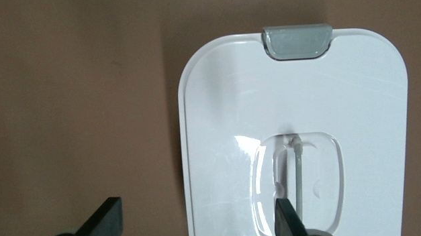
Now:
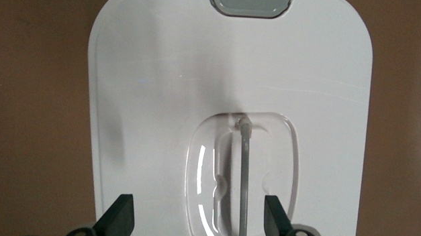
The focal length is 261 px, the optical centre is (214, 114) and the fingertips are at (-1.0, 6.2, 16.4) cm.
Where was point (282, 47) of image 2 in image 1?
[325, 80]
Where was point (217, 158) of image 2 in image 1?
[276, 169]
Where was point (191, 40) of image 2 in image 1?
[252, 82]
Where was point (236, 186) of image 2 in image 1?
[292, 190]
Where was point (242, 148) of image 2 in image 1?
[295, 161]
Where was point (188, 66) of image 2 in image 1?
[251, 102]
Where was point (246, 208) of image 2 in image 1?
[301, 208]
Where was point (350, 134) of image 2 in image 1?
[390, 146]
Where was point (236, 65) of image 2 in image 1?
[287, 97]
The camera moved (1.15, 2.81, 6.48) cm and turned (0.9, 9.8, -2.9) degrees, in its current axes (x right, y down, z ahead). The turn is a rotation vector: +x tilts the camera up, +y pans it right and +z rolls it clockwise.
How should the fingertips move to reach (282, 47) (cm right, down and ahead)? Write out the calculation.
Match in image 1: (325, 80)
Lens distortion: small
With the camera's turn undone = (325, 80) rotated by (-0.9, -9.8, 2.9) degrees = (277, 90)
Parallax in y = 90 - 47 = 43 px
Pixels from centre = 90 - 114 = -24 px
Depth = (focal length · move down - pixels from centre · move ahead) / parallax = (261 · 2.81 - (-24) · 6.48) / 43 = (733.41 - (-155.52)) / 43 = 888.93 / 43 = 20.7 cm
Right of the camera = (x - centre x) · depth / focal length = (282 - 214) · 20.7 / 261 = 5.4 cm
Down from the camera = (y - centre y) · depth / focal length = (47 - 114) · 20.7 / 261 = -5.3 cm
From the fingertips = (right, down, depth) - fingertips = (5.4, -5.3, 20.7) - (-1.0, 6.2, 16.4) = (6.4, -11.5, 4.3) cm
If I closed now, would that point be between the fingertips? no
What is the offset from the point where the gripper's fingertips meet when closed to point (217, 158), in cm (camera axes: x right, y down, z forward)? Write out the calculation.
Match in image 1: (276, 169)
Lens distortion: small
With the camera's turn undone = (276, 169) rotated by (-0.9, -9.8, 2.9) degrees = (228, 174)
Parallax in y = 174 - 158 = 16 px
Pixels from centre = 174 - 114 = 60 px
Depth = (focal length · move down - pixels from centre · move ahead) / parallax = (261 · 2.81 - 60 · 6.48) / 16 = (733.41 - 388.8) / 16 = 344.61 / 16 = 21.5 cm
Right of the camera = (x - centre x) · depth / focal length = (217 - 214) · 21.5 / 261 = 0.2 cm
Down from the camera = (y - centre y) · depth / focal length = (158 - 114) · 21.5 / 261 = 3.6 cm
From the fingertips = (right, down, depth) - fingertips = (0.2, 3.6, 21.5) - (-1.0, 6.2, 16.4) = (1.2, -2.6, 5.1) cm
If I closed now, would that point be between the fingertips? no
